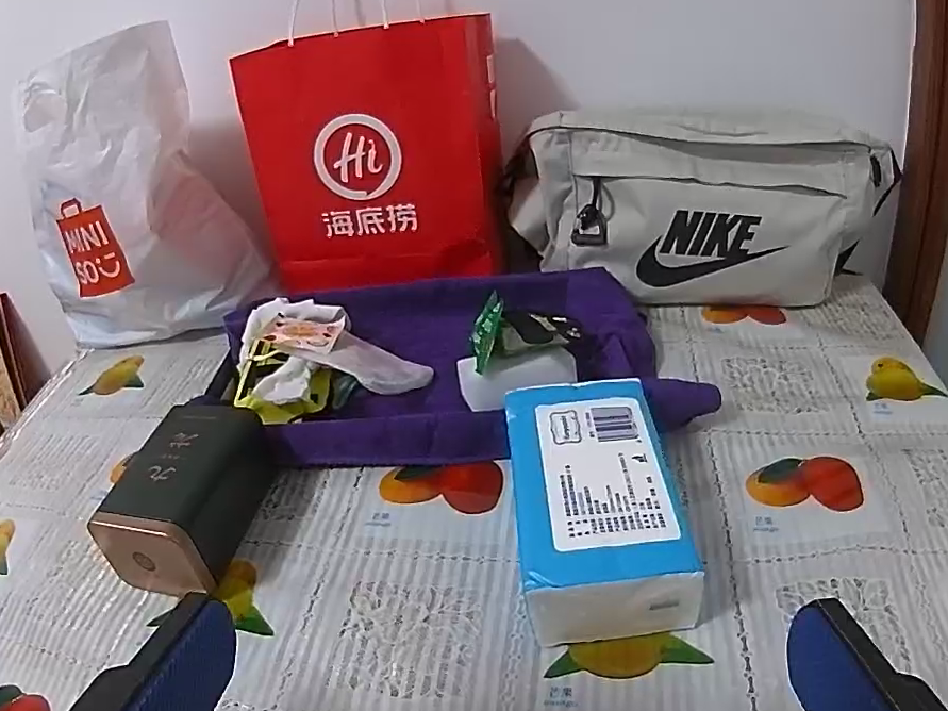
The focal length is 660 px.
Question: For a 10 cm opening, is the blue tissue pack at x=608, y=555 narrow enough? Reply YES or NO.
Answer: YES

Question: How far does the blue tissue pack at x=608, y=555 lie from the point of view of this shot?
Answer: Roughly 31.0 cm

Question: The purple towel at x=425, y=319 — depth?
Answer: Roughly 60.6 cm

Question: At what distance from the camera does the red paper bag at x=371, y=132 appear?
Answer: Roughly 54.7 cm

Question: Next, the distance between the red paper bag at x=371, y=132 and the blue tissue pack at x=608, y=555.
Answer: Roughly 43.6 cm

